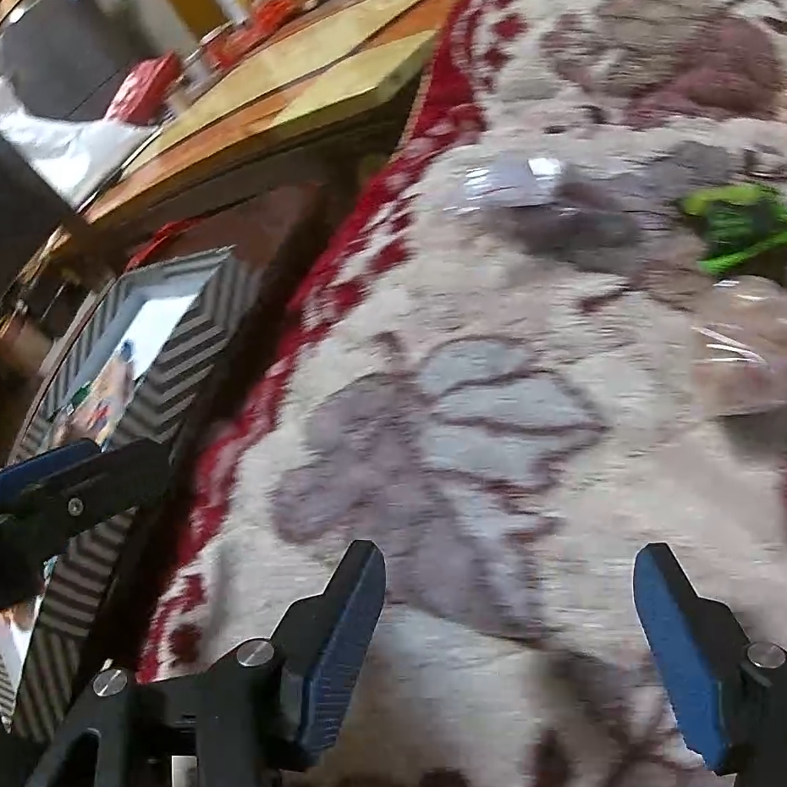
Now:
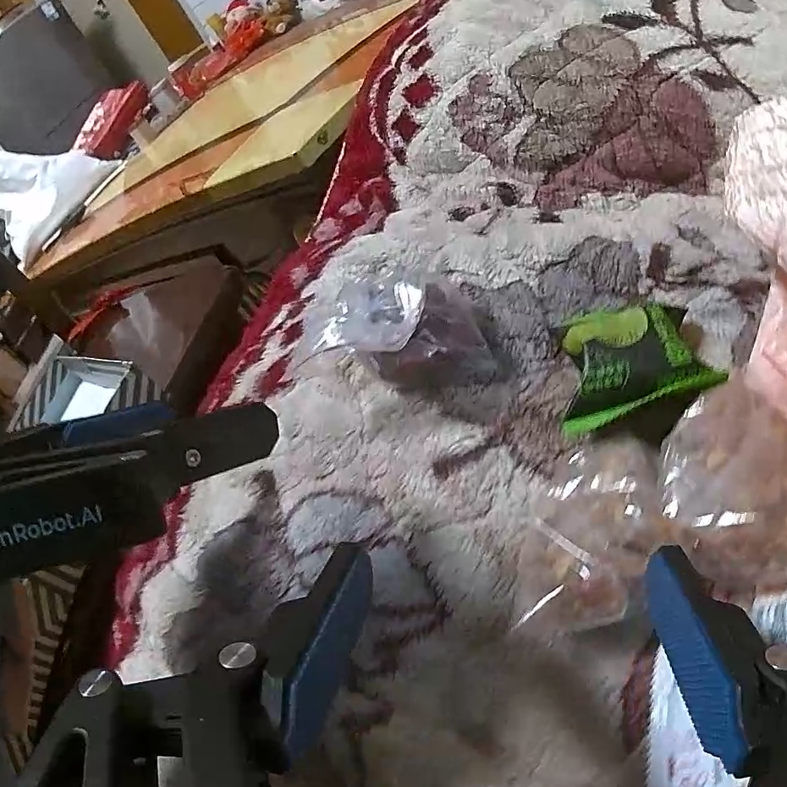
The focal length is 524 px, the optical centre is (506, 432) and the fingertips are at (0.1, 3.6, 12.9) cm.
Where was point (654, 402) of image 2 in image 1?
[772, 249]
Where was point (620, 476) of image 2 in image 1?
[760, 295]
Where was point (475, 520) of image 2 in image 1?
[624, 347]
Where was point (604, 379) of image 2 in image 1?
[731, 228]
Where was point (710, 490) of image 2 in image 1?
out of view
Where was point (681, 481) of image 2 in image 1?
out of view
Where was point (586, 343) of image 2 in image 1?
[712, 202]
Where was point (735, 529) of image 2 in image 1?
out of view
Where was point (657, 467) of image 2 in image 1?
out of view
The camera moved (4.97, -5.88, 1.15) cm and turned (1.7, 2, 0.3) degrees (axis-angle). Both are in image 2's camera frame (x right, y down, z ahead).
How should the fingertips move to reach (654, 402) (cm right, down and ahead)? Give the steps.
Match in image 1: (772, 249)
Lens distortion: too large to triangulate
Depth by eye: about 17.7 cm
Right of the camera = (x - centre x) * depth / focal length = (654 - 506) * 17.7 / 524 = 5.0 cm
Down from the camera = (y - centre y) * depth / focal length = (402 - 432) * 17.7 / 524 = -1.0 cm
Offset = (right, down, depth) - fingertips = (5.0, -1.0, 17.7) - (0.1, 3.6, 12.9) = (4.9, -4.6, 4.8) cm
Would the fingertips close on that exact spot? no
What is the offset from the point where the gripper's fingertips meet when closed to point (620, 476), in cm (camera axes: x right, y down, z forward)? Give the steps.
Match in image 1: (760, 295)
Lens distortion: too large to triangulate
Depth by eye: about 16.1 cm
Right of the camera = (x - centre x) * depth / focal length = (620 - 506) * 16.1 / 524 = 3.5 cm
Down from the camera = (y - centre y) * depth / focal length = (476 - 432) * 16.1 / 524 = 1.4 cm
Offset = (right, down, depth) - fingertips = (3.5, 1.4, 16.1) - (0.1, 3.6, 12.9) = (3.4, -2.2, 3.2) cm
Would the fingertips close on that exact spot? no
